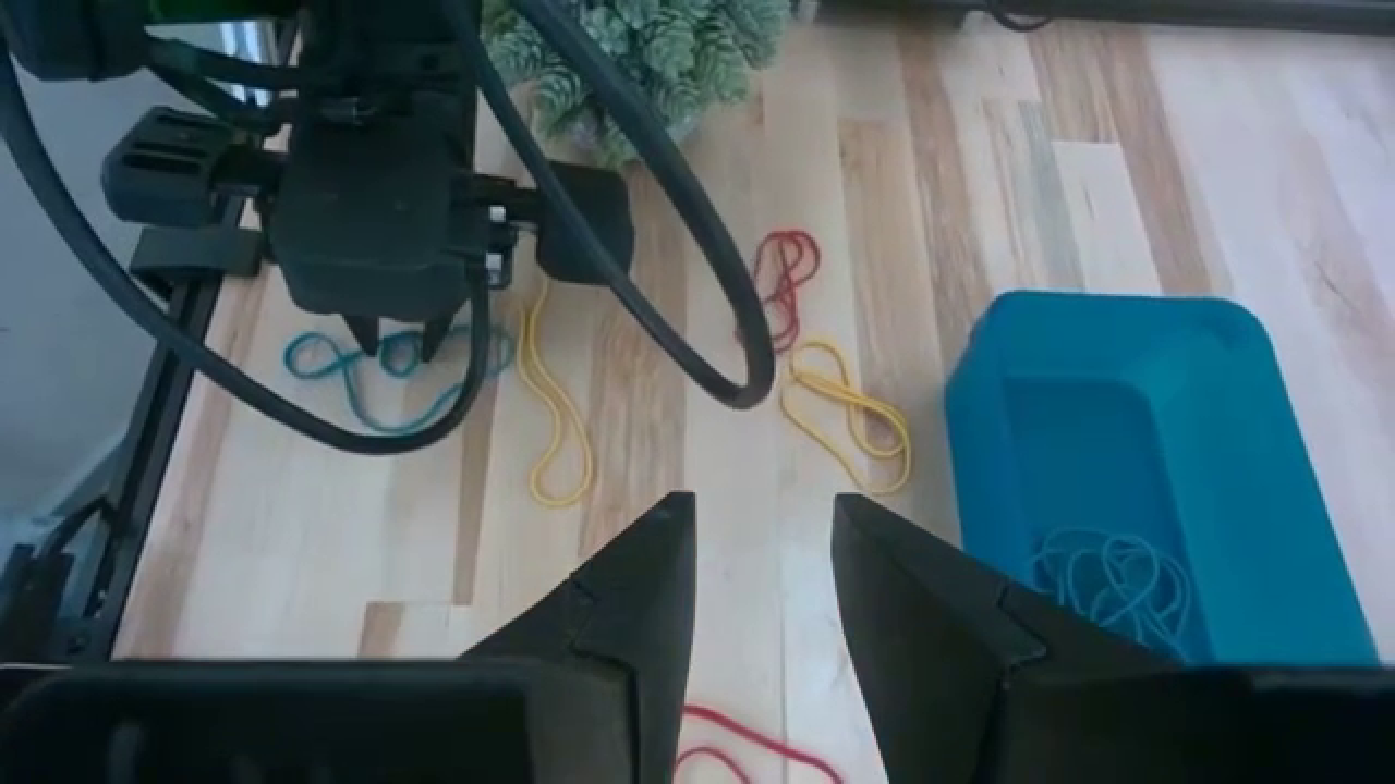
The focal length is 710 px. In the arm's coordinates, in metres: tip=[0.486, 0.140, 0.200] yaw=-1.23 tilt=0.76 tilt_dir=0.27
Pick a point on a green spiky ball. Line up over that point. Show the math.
Green spiky ball: at (633, 44)
Where the gripper would land: (691, 634)
Gap right in the image ≈ -0.032 m
Gap up in the image ≈ 0.220 m
Image right, in the arm's axes = (cos(yaw), sin(yaw)) = (cos(-1.23), sin(-1.23)) = (0.334, -0.942)
Image up, in the arm's axes = (-sin(yaw), cos(yaw)) = (0.942, 0.334)
Move = gap right * image right + gap up * image up = -0.032 * (0.334, -0.942) + 0.220 * (0.942, 0.334) = (0.197, 0.104) m
Goal = tip + move = (0.486, 0.140) + (0.197, 0.104) = (0.683, 0.244) m
Distance to move = sqrt(0.197^2 + 0.104^2) = 0.223 m
Lined up to begin with (within 0.02 m)? 0.223 >= 0.02, so no
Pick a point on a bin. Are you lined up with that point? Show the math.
Bin: at (1134, 471)
Where the gripper would land: (691, 634)
Gap right in the image ≈ 0.216 m
Gap up in the image ≈ 0.077 m
Image right, in the arm's axes = (cos(yaw), sin(yaw)) = (cos(-1.23), sin(-1.23)) = (0.334, -0.942)
Image up, in the arm's axes = (-sin(yaw), cos(yaw)) = (0.942, 0.334)
Move = gap right * image right + gap up * image up = 0.216 * (0.334, -0.942) + 0.077 * (0.942, 0.334) = (0.145, -0.178) m
Goal = tip + move = (0.486, 0.140) + (0.145, -0.178) = (0.631, -0.038) m
Distance to move = sqrt(0.145^2 + (-0.178)^2) = 0.230 m
Lined up (within 0.02 m)? 0.230 >= 0.02, so no
